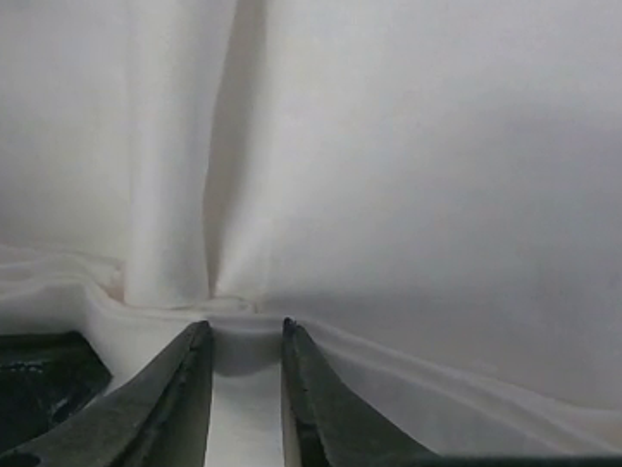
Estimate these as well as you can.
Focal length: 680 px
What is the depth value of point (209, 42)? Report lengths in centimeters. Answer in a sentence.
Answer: Measured from the camera, point (209, 42) is 12.4 centimeters away.
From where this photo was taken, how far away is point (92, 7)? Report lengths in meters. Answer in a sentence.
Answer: The estimated depth of point (92, 7) from the camera is 0.135 meters.
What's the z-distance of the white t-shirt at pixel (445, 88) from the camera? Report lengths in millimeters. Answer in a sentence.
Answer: The camera sees the white t-shirt at pixel (445, 88) at a depth of 115 millimeters.
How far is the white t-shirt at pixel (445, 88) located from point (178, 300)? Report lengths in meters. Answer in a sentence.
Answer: The white t-shirt at pixel (445, 88) and point (178, 300) are 0.074 meters apart.
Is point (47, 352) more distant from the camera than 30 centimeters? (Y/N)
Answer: N
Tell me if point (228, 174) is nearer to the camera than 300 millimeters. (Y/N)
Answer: Y
